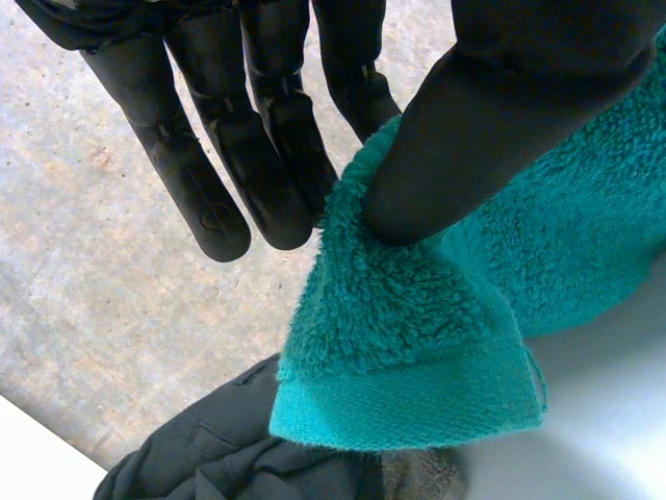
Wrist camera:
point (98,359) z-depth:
57.9 cm
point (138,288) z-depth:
58.8 cm
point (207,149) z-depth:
60.5 cm
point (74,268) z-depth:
56.6 cm
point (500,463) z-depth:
23.4 cm
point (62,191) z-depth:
55.9 cm
